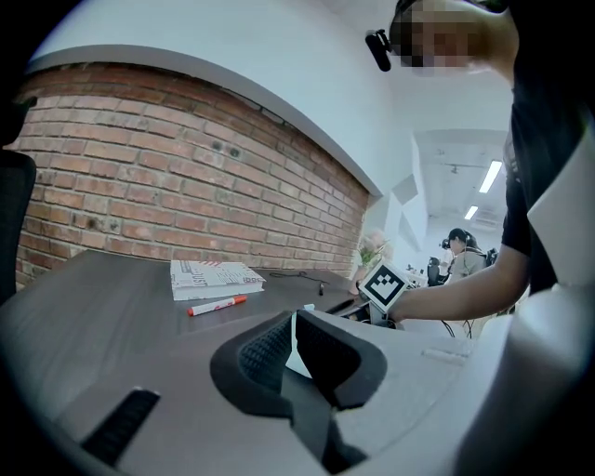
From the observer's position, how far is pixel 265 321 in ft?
0.290

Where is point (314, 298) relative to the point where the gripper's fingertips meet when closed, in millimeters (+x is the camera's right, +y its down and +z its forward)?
(55, 152, 356)

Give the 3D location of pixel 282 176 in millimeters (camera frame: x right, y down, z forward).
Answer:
(-66, -295, 618)

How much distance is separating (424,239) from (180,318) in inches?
200.36

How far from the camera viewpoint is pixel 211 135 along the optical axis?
0.404 metres

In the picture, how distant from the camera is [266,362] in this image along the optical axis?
0.220ft

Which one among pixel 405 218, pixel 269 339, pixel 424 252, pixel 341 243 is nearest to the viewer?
pixel 269 339

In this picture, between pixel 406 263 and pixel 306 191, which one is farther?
pixel 406 263

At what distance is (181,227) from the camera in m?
0.414

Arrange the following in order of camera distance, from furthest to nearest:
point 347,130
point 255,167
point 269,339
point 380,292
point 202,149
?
point 347,130
point 255,167
point 202,149
point 380,292
point 269,339

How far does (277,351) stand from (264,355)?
0.015 m

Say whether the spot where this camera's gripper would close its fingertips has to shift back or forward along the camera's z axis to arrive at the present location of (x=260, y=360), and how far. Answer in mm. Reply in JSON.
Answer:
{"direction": "back", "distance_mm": 47}

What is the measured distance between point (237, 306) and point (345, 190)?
93.2cm

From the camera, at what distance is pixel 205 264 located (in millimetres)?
408

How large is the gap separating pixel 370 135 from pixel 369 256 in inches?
34.06

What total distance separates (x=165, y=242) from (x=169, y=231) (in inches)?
1.65

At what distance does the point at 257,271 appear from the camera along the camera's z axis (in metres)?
0.583

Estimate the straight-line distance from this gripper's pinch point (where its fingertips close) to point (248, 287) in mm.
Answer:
326

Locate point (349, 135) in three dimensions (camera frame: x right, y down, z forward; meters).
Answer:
(0.289, -0.575, 0.645)

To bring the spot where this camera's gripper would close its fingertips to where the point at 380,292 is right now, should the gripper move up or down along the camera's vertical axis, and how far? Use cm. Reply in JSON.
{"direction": "down", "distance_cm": 3.5}

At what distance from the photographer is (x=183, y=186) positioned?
15.45 inches

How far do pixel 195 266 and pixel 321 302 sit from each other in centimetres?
41.5

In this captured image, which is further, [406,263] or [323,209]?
[406,263]

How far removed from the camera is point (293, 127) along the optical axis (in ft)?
1.945

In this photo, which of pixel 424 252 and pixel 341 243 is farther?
pixel 424 252

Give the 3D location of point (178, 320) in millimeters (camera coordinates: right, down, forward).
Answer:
(-217, 149, 194)

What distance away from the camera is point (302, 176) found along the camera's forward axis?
0.687 meters
